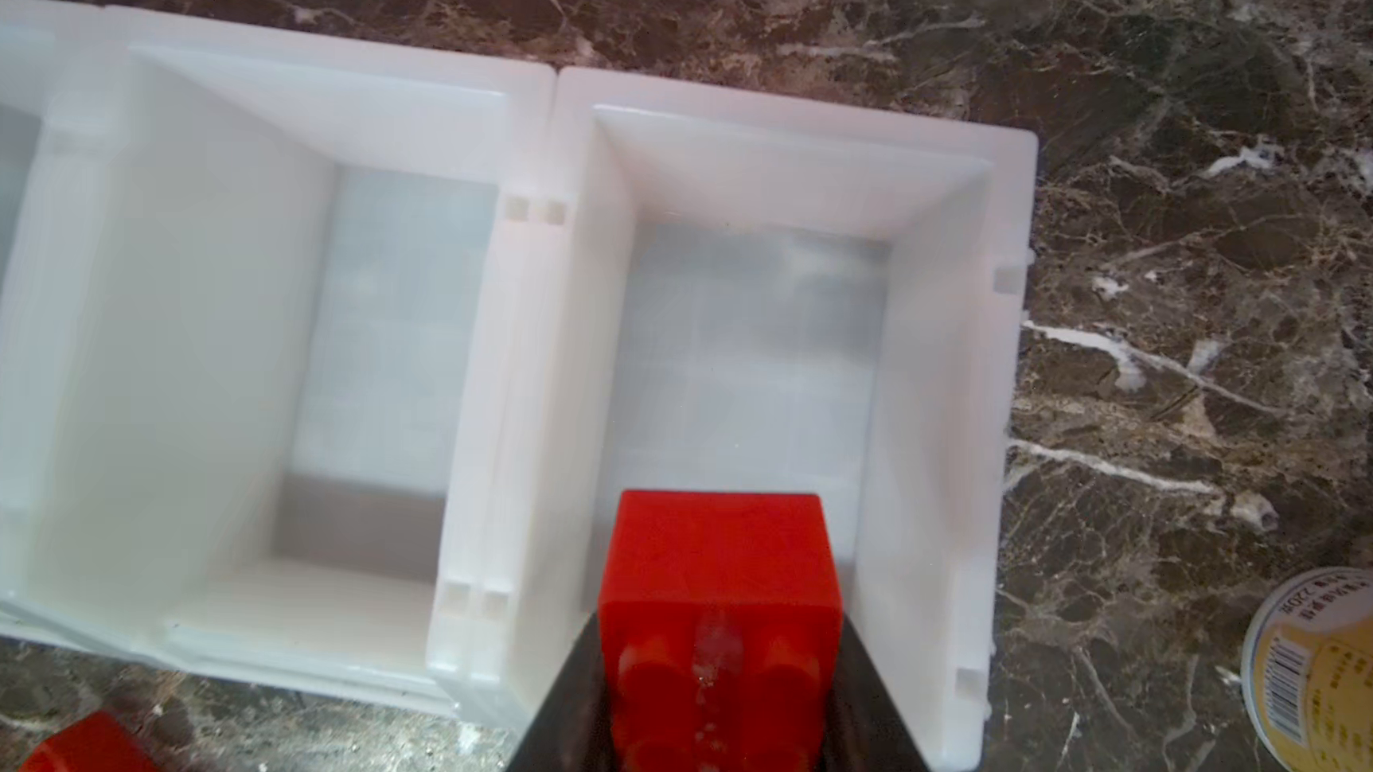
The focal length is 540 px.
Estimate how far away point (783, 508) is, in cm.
7.9
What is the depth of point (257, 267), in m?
0.179
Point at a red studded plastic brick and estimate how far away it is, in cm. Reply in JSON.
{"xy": [719, 590], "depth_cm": 6.8}
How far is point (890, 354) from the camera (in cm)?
19.5
